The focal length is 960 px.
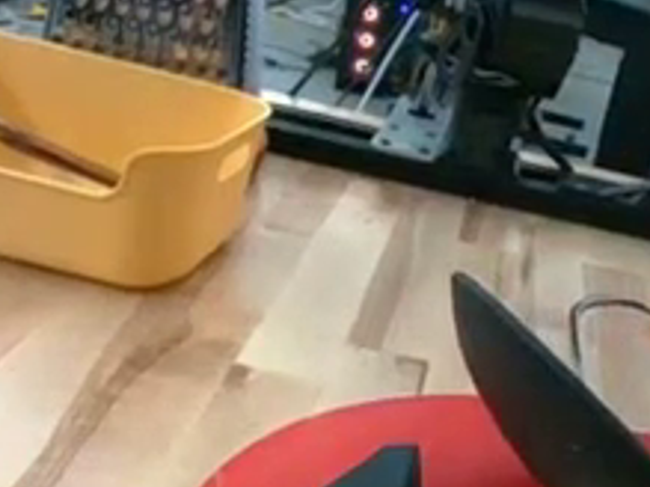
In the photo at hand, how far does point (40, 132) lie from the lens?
2.158 feet

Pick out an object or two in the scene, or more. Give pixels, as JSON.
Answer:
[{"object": "spoon heads", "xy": [598, 467]}]

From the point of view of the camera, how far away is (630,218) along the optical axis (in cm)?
74.6

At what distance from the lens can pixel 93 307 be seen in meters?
0.504

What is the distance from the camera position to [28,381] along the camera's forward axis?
435 mm

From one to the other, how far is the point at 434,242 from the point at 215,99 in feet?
0.527

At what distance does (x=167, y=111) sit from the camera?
2.064 ft

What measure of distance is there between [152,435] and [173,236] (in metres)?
0.141

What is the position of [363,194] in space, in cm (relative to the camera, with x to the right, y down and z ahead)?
(3.0, -3.4, 69.0)

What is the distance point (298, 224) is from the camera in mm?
624

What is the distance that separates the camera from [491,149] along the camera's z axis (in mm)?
762

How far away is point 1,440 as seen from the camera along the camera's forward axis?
396 millimetres

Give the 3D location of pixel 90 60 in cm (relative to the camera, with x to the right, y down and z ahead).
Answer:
(-13.9, -11.0, 63.8)

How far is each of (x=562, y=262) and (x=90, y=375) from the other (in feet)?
1.058

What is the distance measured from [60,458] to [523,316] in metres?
0.278
